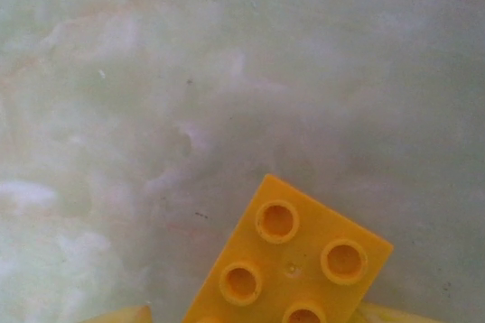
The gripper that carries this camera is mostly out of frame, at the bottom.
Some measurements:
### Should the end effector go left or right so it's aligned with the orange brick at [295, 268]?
right

